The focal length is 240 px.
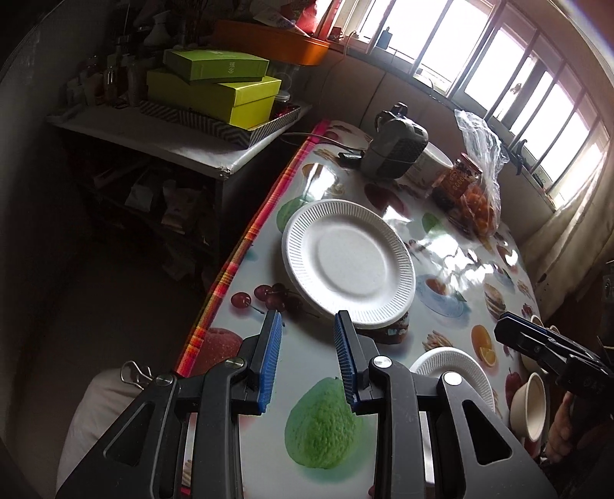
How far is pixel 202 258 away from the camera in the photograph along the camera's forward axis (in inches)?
27.30

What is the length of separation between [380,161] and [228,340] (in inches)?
14.23

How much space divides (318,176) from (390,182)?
17.3cm

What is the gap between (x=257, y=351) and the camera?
0.280 ft

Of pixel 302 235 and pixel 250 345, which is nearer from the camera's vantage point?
pixel 250 345

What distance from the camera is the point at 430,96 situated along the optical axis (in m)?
0.505

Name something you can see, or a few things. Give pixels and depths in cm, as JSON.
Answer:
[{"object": "single white paper plate", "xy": [349, 265], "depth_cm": 27.5}]

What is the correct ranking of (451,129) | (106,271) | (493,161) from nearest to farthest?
(493,161)
(451,129)
(106,271)

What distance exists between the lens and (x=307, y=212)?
28.4 centimetres

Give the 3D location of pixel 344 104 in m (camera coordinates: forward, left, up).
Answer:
(0.601, -0.118, 0.466)

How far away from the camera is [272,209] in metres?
0.298

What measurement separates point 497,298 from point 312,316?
0.405 meters

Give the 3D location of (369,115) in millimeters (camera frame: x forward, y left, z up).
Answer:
(610, -195, 434)

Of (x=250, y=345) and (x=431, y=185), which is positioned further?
(x=431, y=185)

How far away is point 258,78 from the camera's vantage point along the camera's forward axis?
0.331m

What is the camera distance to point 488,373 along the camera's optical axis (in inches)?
9.72

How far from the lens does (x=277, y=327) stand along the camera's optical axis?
0.362 ft

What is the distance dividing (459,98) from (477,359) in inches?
29.86
